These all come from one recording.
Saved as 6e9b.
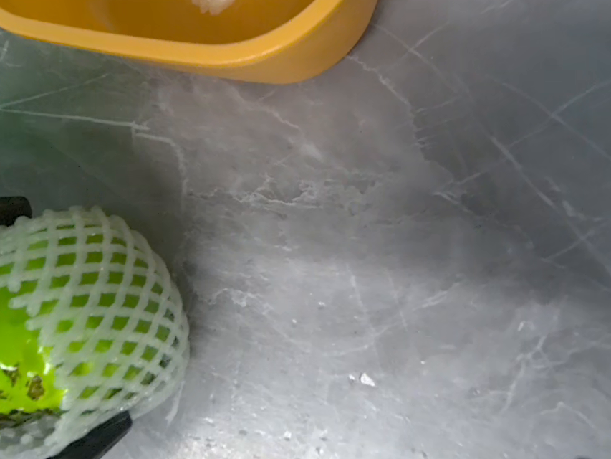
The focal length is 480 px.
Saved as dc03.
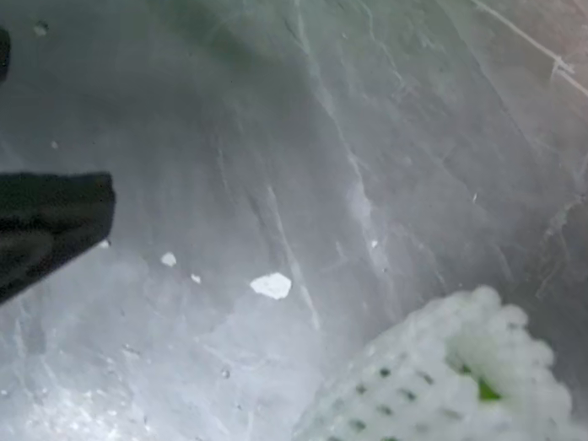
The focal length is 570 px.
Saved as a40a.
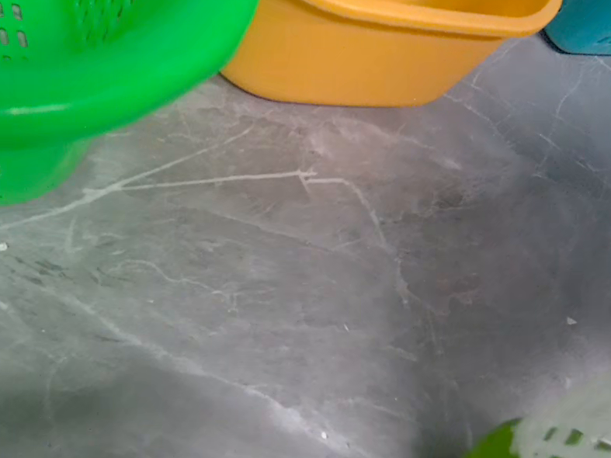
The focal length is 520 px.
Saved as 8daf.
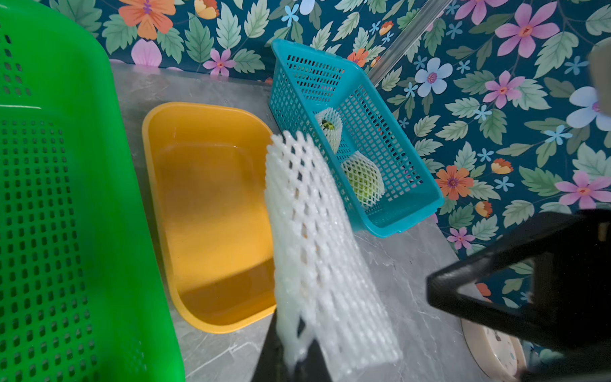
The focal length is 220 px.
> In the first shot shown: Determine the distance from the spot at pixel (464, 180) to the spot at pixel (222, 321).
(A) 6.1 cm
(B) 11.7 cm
B
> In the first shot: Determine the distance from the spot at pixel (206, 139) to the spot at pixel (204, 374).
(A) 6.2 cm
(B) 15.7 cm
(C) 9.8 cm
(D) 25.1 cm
C
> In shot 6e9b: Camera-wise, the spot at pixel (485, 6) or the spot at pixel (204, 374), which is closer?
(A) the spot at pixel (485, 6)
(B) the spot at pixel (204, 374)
A
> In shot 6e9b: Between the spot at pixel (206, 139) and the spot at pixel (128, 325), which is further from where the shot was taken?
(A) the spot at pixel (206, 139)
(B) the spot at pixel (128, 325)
A
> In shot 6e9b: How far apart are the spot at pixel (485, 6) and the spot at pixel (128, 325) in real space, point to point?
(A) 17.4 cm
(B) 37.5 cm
A
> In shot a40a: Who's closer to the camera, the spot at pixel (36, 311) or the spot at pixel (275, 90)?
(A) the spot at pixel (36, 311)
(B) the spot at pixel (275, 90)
A
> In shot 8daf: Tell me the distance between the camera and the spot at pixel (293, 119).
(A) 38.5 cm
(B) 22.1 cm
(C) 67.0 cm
A
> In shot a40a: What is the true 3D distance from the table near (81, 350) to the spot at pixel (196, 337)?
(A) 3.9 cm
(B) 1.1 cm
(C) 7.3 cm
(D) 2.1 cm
A
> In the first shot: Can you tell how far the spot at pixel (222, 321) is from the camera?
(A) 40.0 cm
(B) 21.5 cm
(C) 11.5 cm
B
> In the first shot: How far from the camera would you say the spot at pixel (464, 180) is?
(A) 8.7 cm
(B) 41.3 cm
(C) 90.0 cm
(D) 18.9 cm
D
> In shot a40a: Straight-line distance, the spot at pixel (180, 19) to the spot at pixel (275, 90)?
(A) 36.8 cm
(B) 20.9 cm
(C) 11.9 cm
C
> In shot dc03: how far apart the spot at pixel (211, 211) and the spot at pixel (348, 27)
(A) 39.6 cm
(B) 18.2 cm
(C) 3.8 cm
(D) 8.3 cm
D
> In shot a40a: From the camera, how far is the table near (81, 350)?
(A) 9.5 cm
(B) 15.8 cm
B
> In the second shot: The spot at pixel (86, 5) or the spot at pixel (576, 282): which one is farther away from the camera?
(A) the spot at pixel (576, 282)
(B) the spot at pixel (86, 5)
B
